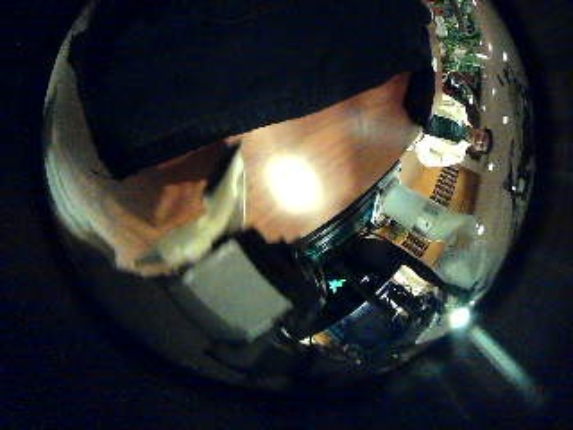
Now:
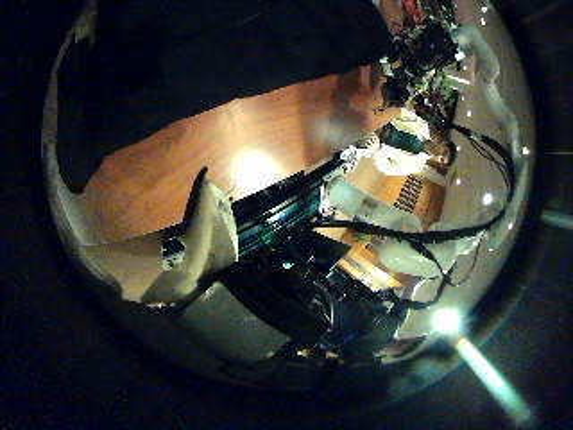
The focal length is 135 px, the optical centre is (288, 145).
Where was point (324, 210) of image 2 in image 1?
[376, 220]
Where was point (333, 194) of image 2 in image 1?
[389, 202]
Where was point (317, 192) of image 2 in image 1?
[370, 204]
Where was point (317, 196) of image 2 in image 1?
[370, 207]
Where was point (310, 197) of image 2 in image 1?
[363, 210]
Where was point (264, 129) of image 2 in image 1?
[329, 141]
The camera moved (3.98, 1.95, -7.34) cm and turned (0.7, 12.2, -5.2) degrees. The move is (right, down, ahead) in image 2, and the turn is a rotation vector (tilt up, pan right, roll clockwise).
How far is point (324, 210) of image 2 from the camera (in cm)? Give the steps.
Same point in image 1: (376, 220)
Lens distortion: too large to triangulate
Depth by eye ≈ 45.9 cm
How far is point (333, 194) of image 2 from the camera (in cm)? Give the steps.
Same point in image 1: (389, 202)
Lens distortion: too large to triangulate
Depth by eye ≈ 40.4 cm
